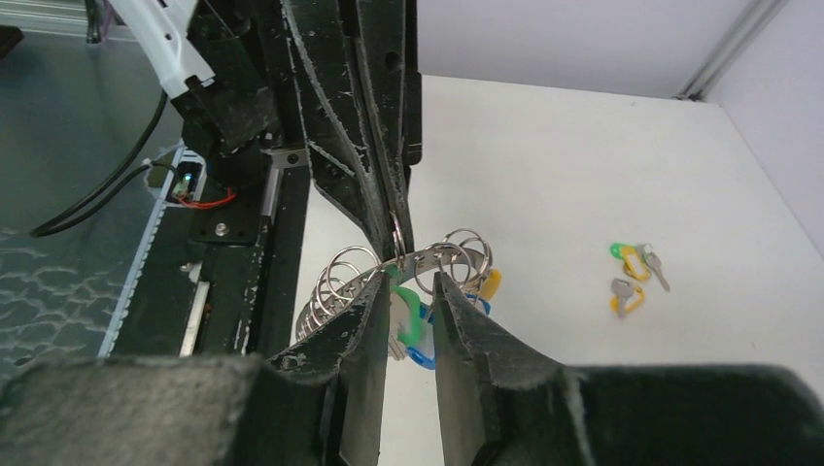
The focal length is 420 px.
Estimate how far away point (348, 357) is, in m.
0.08
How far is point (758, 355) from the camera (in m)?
0.47
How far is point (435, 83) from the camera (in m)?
0.67
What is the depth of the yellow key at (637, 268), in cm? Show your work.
True size ≈ 4.8 cm
Edges: (623, 247), (645, 280)
Size in pixels = √((645 − 623)² + (280 − 247)²) = 40 px
Distance = focal length × true size / size in pixels = 420 × 4.8 / 40 = 50.4 cm
